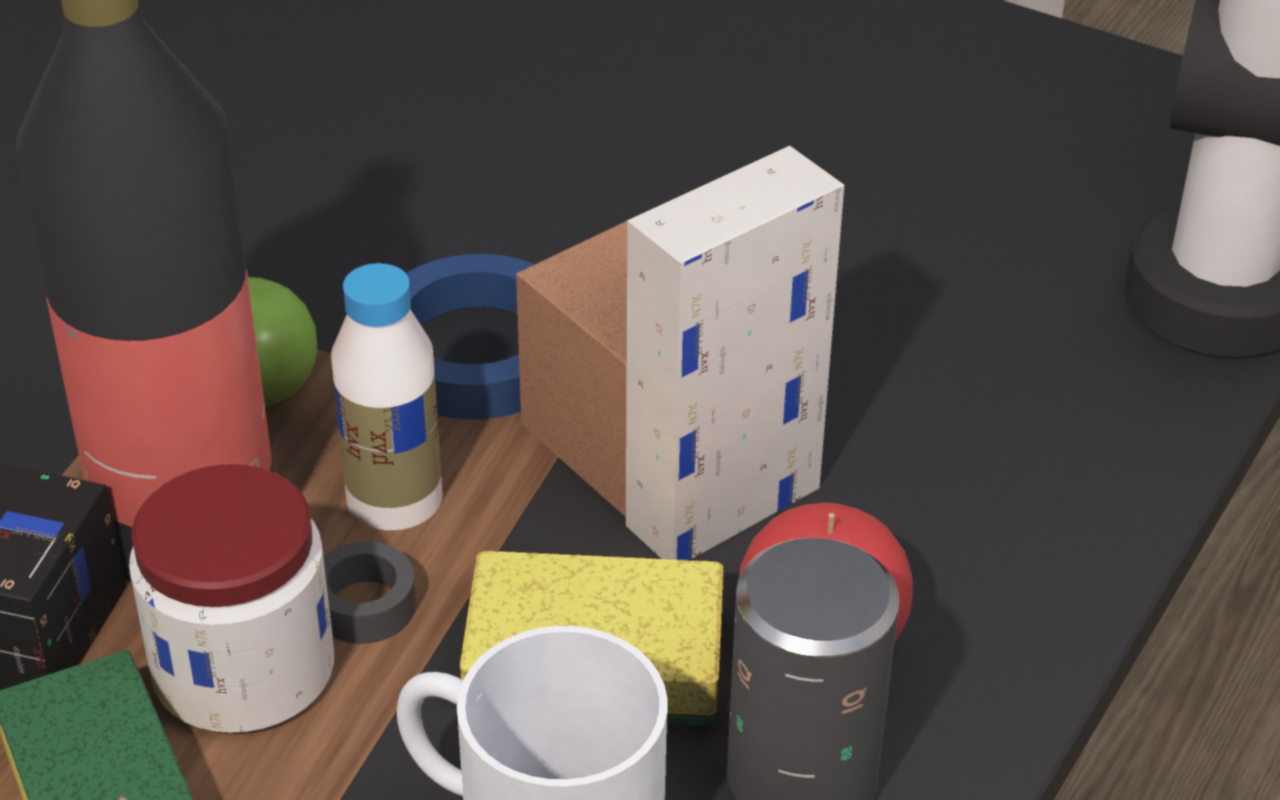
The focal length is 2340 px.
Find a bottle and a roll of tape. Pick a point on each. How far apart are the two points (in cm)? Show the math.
Bottle: at (141, 260), depth ≈ 97.8 cm
Roll of tape: at (377, 612), depth ≈ 107.4 cm
Difference in the image plane ≈ 17.9 cm
Depth difference = 107.4 - 97.8 = 9.6 cm
Distance = √(difference in the image plane² + depth difference²) = √(17.9² + 9.6²) = 20.3 cm
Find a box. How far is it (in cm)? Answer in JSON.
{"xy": [729, 352], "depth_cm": 105.6}
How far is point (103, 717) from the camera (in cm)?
100.4
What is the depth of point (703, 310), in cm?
102.7
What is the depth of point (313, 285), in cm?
128.3
